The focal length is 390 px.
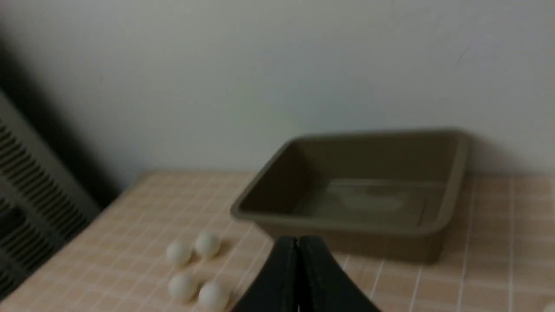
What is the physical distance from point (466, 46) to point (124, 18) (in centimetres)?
58.8

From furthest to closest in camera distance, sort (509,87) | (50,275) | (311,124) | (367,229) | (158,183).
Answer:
(158,183) → (50,275) → (311,124) → (509,87) → (367,229)

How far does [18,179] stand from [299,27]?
849mm

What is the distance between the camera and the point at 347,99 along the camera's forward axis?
0.625m

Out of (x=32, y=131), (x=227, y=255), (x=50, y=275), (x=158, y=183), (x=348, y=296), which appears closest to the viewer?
(x=348, y=296)

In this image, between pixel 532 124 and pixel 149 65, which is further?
pixel 149 65

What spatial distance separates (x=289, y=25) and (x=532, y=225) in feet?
1.382

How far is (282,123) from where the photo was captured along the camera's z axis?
722 millimetres

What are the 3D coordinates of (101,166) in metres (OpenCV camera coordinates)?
(-0.536, 0.009, 1.149)

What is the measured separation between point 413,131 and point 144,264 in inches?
19.67

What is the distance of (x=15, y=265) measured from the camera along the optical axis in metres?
0.981

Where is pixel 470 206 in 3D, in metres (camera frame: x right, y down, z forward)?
(0.252, 0.059, 0.540)

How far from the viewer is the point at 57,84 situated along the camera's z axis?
988mm

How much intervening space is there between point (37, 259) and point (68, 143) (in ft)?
1.102

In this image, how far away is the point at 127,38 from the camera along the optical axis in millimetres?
762

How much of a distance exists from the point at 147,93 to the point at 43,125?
0.530 meters

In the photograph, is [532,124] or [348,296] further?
[532,124]

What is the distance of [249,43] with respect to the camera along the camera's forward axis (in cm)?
64.1

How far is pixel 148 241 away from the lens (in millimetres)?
741

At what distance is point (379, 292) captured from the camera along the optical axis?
47.2 cm

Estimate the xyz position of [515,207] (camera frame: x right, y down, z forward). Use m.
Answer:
(0.297, 0.058, 0.512)

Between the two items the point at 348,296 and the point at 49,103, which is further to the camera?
the point at 49,103

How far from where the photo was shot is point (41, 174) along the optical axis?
3.456ft
